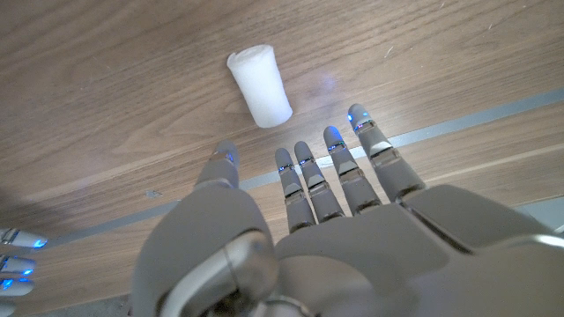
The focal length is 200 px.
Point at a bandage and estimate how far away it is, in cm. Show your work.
Pixel: (260, 85)
Edges: (242, 93), (281, 81)
Size in the image = √((281 - 242)² + (93 - 81)²) = 41 px
True size ≈ 3.1 cm
Depth = focal length × true size / size in the image = 200 × 3.1 / 41 = 15.1 cm
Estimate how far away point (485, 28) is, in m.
0.16
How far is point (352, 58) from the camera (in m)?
0.17
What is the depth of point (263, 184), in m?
0.26
